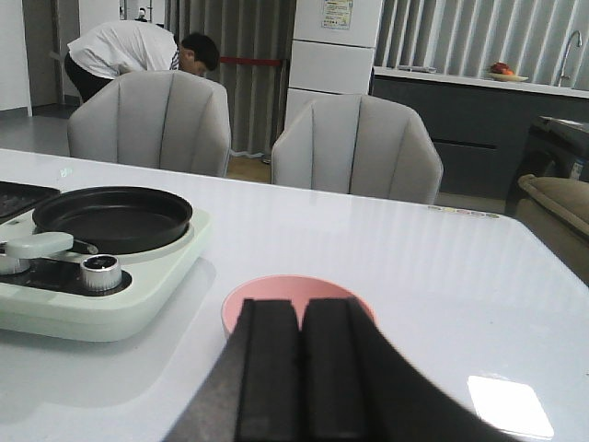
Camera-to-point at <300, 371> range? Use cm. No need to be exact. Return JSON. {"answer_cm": 9}
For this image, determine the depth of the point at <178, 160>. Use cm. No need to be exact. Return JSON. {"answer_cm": 139}
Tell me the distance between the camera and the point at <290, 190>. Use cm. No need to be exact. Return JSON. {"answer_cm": 91}
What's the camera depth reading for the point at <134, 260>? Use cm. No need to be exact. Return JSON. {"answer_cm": 44}
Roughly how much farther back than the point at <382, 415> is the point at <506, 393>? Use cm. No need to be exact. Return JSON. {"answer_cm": 34}
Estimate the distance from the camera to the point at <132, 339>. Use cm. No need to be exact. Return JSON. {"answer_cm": 42}
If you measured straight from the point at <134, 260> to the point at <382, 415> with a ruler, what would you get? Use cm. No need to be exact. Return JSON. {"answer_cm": 41}
